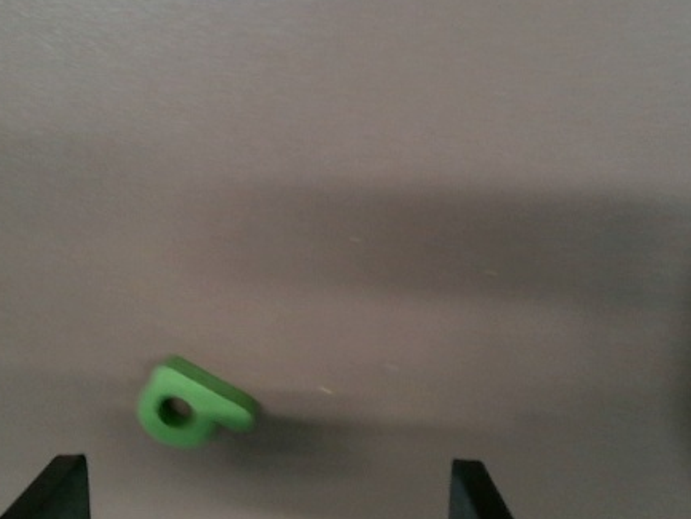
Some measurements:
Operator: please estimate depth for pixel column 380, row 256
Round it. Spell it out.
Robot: eighteen centimetres
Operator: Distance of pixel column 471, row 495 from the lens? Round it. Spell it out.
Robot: thirteen centimetres
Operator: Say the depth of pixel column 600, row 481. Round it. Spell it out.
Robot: twenty centimetres
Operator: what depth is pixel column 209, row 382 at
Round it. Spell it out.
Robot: nineteen centimetres
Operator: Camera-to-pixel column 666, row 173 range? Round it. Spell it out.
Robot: seventeen centimetres
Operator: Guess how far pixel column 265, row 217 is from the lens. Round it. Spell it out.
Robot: eighteen centimetres
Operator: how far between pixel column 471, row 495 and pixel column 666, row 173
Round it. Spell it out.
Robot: eleven centimetres
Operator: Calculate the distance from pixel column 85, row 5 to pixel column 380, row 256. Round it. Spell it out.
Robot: eleven centimetres
